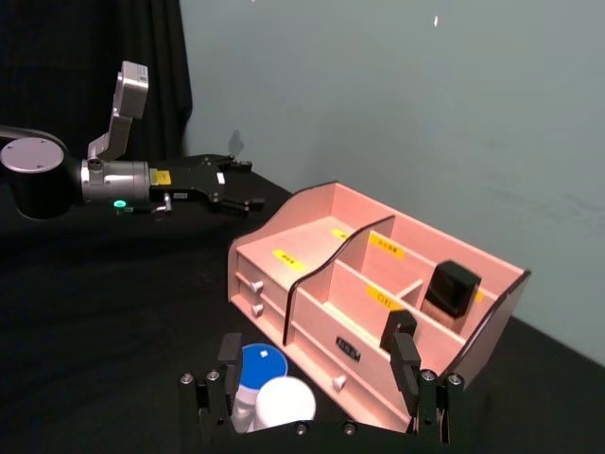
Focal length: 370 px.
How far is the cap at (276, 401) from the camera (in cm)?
21.4
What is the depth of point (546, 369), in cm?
44.5
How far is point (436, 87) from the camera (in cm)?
54.3
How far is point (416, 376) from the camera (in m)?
0.141
